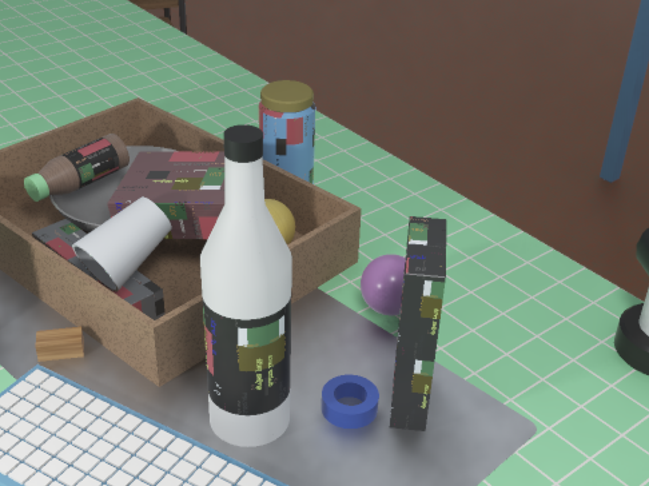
point-to-point distance the spot at x=179, y=470–the block at x=59, y=343: 21.3cm
range the cup at x=123, y=242 to the spot at x=387, y=427: 32.2cm
farthest of the spot at x=179, y=470 and the block at x=59, y=343: the block at x=59, y=343
the ball at x=383, y=283 camera range: 97.2cm
